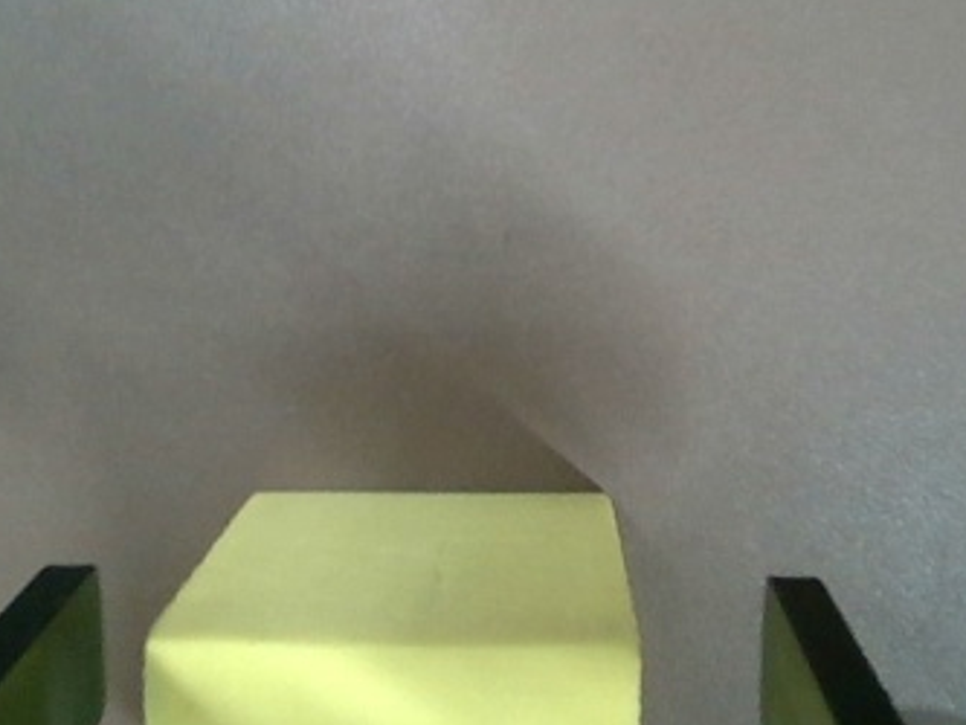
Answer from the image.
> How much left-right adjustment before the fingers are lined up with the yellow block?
My estimate is 0.3 cm left.
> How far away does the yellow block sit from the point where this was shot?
The yellow block sits about 14.0 cm away.
